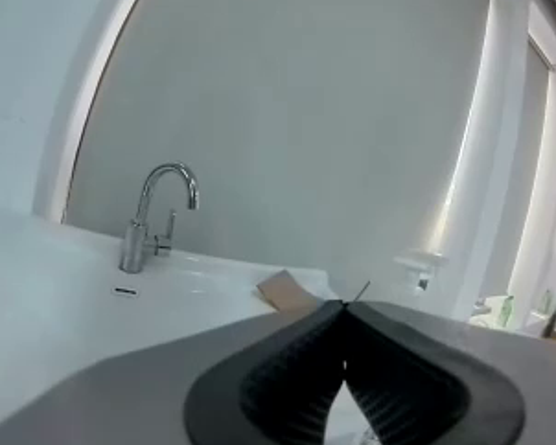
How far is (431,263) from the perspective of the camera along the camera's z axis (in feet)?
1.311

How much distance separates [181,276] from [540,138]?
8.263 ft

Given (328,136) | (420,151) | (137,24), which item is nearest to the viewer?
(137,24)

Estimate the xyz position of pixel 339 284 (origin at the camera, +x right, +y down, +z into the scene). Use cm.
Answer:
(24.2, 25.5, 111.9)

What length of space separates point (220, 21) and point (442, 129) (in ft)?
3.494

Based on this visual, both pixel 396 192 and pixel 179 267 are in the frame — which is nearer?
pixel 179 267

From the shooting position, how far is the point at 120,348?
533 millimetres

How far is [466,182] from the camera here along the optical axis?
3.896ft

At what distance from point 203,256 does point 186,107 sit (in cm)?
41.9

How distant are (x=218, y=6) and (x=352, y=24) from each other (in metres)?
0.488

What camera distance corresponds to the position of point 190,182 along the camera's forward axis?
1.745 feet

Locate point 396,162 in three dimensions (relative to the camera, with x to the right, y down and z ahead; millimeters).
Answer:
(488, -243, 1065)

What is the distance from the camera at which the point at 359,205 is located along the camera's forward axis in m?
1.054

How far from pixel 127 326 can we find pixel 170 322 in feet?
0.272

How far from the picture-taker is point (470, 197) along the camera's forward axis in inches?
45.99

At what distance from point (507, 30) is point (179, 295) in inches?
75.61

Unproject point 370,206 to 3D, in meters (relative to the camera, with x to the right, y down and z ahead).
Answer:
(0.369, -0.057, 1.075)

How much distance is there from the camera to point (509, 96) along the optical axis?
1.027 metres

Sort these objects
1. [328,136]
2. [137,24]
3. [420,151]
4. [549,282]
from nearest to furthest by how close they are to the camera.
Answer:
[137,24], [328,136], [420,151], [549,282]

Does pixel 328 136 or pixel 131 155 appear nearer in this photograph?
pixel 131 155

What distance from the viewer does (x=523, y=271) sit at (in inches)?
65.23

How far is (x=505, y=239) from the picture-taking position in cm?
155.9

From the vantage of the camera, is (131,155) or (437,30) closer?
(131,155)
